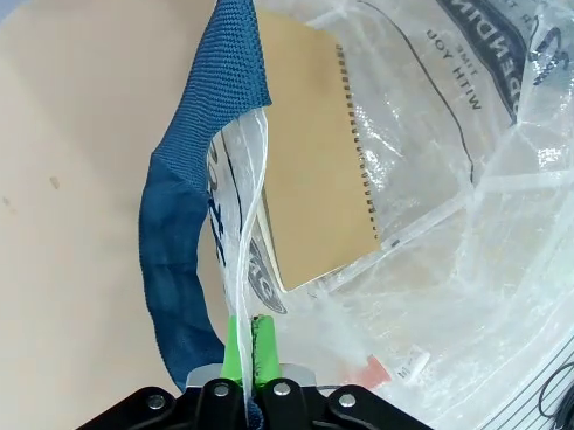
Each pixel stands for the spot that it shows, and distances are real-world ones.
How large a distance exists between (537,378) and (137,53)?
790 millimetres

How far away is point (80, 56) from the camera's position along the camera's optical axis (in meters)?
0.36

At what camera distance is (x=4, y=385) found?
36.8cm

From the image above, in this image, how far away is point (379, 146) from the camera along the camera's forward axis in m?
0.40

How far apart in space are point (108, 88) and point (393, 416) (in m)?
0.38

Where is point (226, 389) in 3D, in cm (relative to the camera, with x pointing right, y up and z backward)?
(-1.5, -4.4, -10.0)

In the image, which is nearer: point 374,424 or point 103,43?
point 374,424

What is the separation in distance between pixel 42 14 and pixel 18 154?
5.93 inches

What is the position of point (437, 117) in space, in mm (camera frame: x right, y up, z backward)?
(149, 95, -393)

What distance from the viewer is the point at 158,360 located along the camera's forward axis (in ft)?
1.28

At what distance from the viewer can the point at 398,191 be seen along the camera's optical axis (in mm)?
414

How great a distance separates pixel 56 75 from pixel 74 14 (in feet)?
0.22

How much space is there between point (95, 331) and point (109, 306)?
3.1 centimetres

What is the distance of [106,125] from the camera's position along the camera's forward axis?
0.37m

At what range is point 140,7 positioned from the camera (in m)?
0.37

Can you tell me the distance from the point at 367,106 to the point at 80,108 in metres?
0.28

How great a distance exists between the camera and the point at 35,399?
0.37 metres

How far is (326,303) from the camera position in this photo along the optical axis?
1.322ft

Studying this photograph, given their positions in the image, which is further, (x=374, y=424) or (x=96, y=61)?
(x=96, y=61)

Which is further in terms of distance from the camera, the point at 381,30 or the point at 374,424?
the point at 381,30

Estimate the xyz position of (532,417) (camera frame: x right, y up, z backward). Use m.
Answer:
(0.468, -0.378, -0.640)
